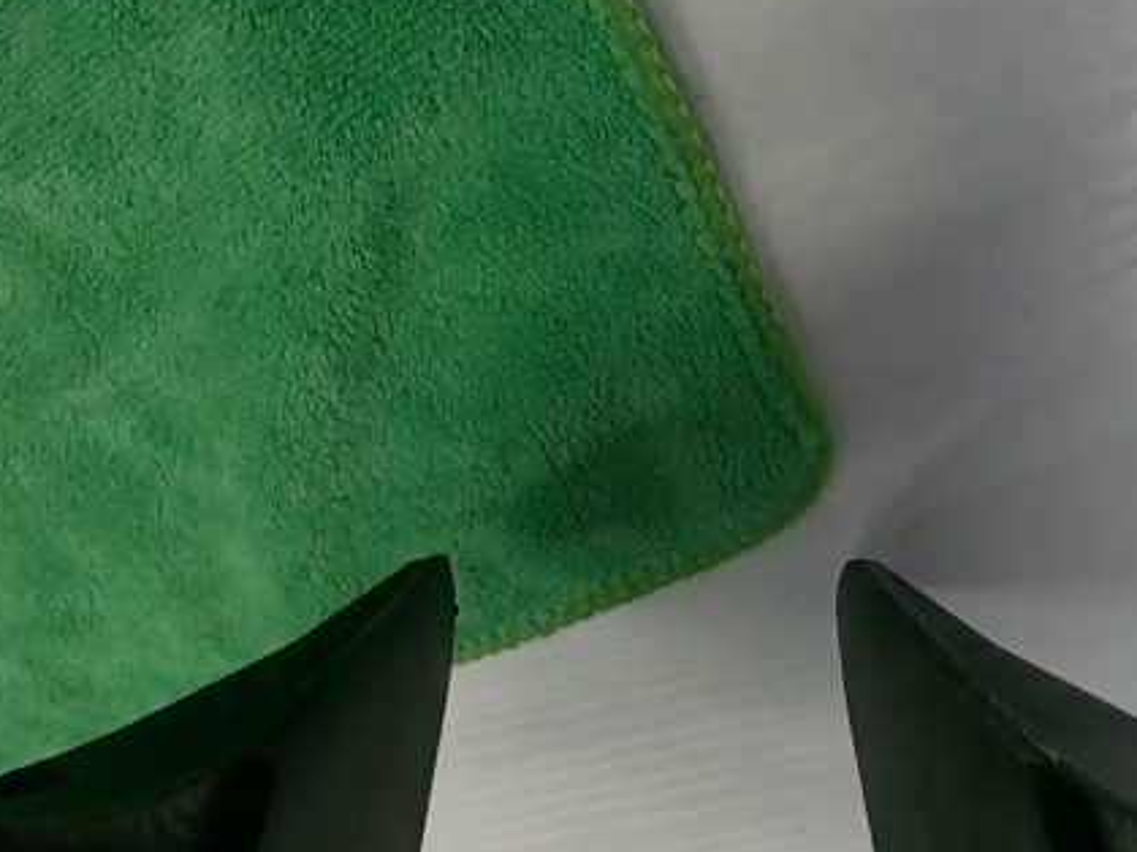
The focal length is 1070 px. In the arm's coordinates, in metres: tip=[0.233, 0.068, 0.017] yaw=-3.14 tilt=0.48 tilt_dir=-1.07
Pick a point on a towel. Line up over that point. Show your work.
Towel: pixel (256, 240)
Where the gripper would land: (660, 551)
Gap right in the image ≈ -0.056 m
Gap up in the image ≈ 0.044 m
Image right, in the arm's axes = (cos(yaw), sin(yaw)) = (cos(-3.14), sin(-3.14)) = (-1.000, -0.002)
Image up, in the arm's axes = (-sin(yaw), cos(yaw)) = (0.002, -1.000)
Move = gap right × image right + gap up × image up = -0.056 × (-1.000, -0.002) + 0.044 × (0.002, -1.000) = (0.056, -0.044) m
Goal = tip + move = (0.233, 0.068) + (0.056, -0.044) = (0.289, 0.024) m
Distance to move = √(0.056² + (-0.044)²) = 0.071 m
Already lined up (within 0.02 m)? 0.071 ≥ 0.02, so no
